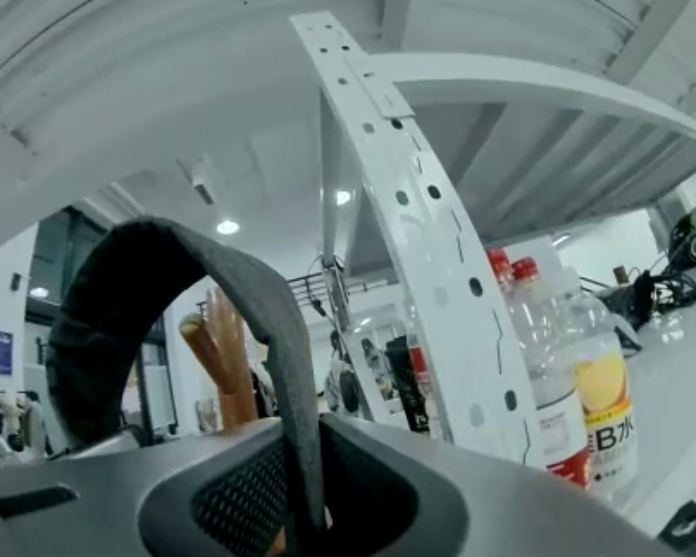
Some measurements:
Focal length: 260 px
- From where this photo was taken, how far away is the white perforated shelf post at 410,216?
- roughly 5.8 inches
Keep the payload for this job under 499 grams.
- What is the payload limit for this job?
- 499 grams
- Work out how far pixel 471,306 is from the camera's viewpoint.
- roughly 5.2 inches
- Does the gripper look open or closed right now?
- I can't tell, because no gripper jaws are clearly visible in this view.
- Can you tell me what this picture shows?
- It is a wide-angle view of a bright indoor room, with a dark curved strap and a grey body in front, a white perforated metal shelf post, and plastic bottles on the right.
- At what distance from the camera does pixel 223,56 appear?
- roughly 32.0 inches
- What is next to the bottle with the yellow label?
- A clear bottle with a red cap
